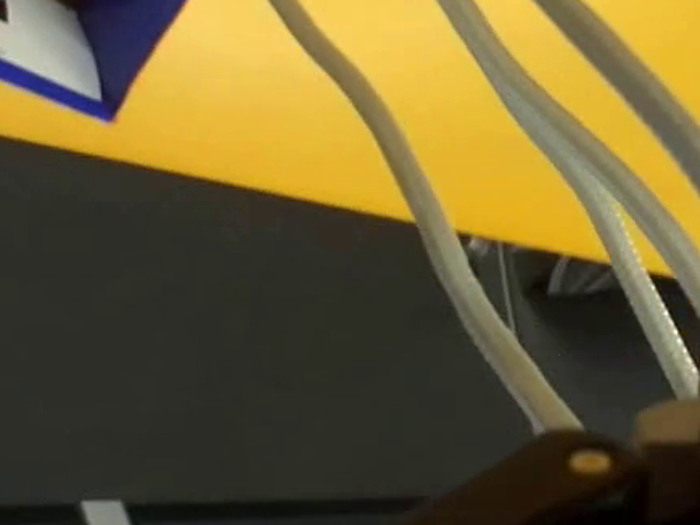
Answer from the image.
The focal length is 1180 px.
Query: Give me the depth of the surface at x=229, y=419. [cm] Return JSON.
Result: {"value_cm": 267.1}
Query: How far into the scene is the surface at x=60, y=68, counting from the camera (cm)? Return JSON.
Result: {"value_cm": 60.1}
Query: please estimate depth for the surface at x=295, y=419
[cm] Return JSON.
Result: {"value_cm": 276.1}
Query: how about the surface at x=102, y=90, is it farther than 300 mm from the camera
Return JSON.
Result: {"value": true}
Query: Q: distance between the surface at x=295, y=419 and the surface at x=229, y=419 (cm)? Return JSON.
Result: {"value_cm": 16.4}
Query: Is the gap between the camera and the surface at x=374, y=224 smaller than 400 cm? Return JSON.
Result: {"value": true}
